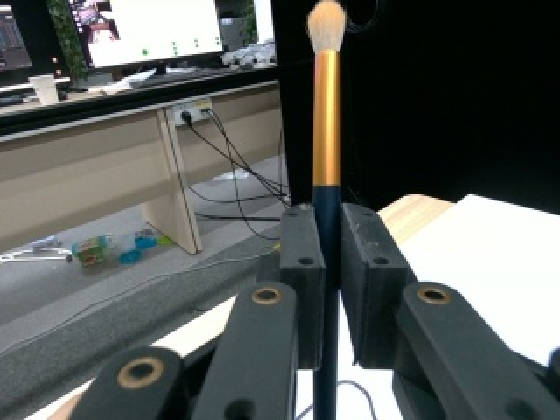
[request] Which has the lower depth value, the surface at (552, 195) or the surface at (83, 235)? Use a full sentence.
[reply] Weighing the surface at (552, 195) against the surface at (83, 235) for camera distance, the nearer is the surface at (552, 195).
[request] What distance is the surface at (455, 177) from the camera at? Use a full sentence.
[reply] The z-distance from the camera to the surface at (455, 177) is 109.9 cm.
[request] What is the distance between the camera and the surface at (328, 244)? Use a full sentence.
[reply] The range from the camera to the surface at (328, 244) is 10.9 cm.
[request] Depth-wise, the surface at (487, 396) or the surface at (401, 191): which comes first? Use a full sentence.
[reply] Between the surface at (487, 396) and the surface at (401, 191), the one closer to the camera is the surface at (487, 396).
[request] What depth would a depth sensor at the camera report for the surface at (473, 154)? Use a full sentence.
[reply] Measured from the camera, the surface at (473, 154) is 102.8 cm away.
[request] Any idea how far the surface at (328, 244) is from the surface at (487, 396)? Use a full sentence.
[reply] The actual distance between the surface at (328, 244) and the surface at (487, 396) is close to 6.4 cm.
